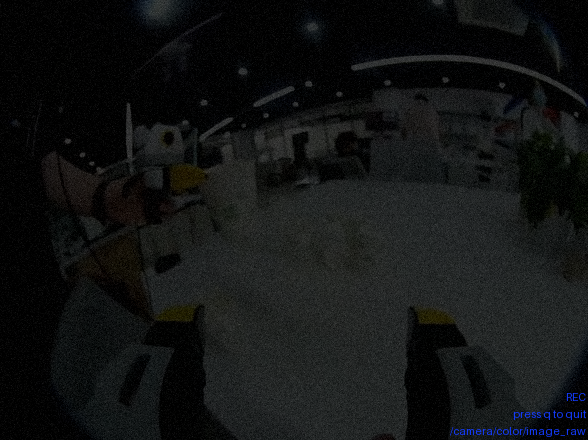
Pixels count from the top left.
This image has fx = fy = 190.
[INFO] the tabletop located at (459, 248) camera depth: 34 cm.
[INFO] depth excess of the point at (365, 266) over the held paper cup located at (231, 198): 15 cm.
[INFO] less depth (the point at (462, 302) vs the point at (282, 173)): The point at (462, 302).
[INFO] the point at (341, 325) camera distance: 25 cm.
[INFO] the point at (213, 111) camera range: 424 cm.
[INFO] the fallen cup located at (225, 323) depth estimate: 19 cm.
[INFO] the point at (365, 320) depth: 25 cm.
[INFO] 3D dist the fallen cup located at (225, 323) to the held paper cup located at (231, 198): 15 cm.
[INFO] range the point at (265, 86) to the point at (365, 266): 477 cm.
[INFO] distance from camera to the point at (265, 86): 366 cm.
